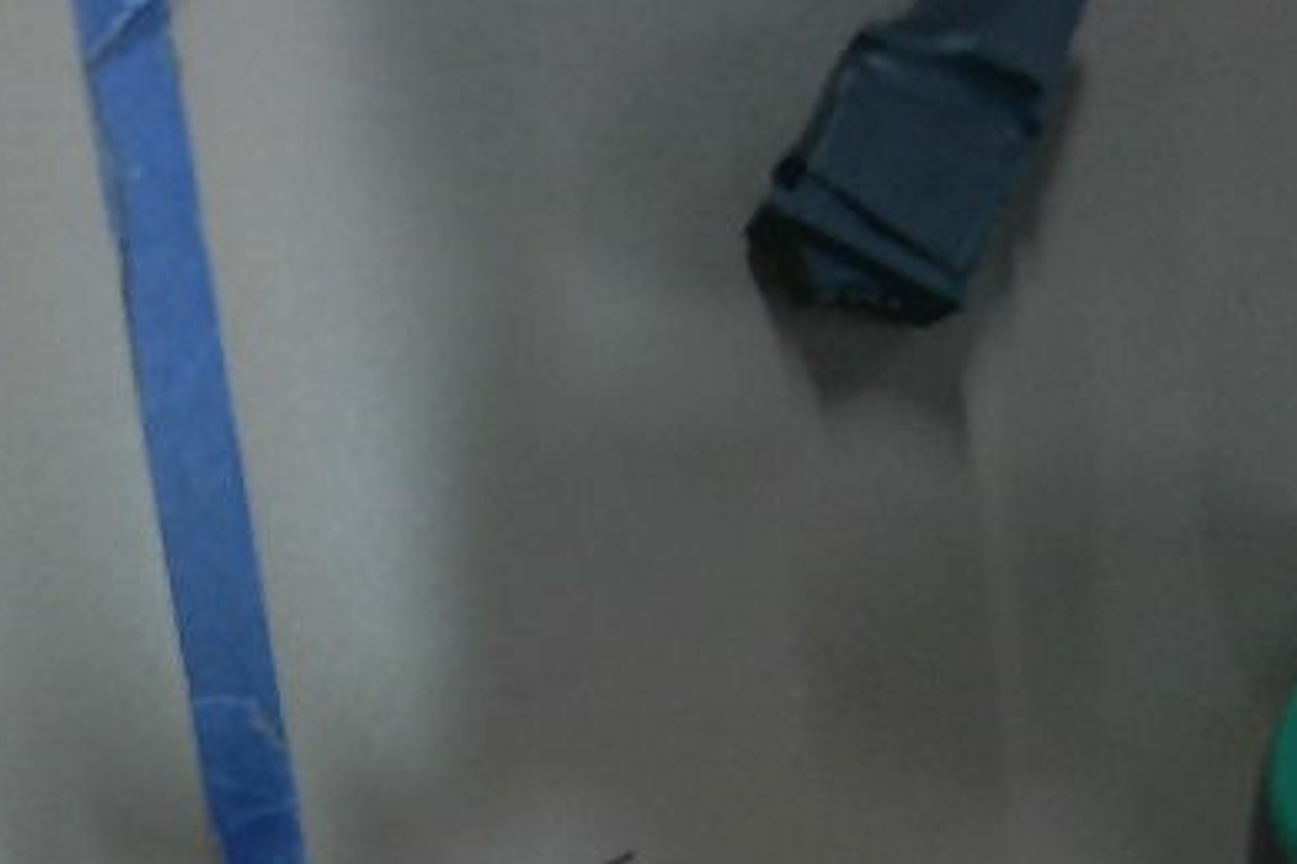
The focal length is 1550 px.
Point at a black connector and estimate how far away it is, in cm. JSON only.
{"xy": [891, 191], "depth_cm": 14.4}
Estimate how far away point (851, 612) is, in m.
0.164
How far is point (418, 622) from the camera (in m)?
0.166
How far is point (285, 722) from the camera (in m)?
0.168
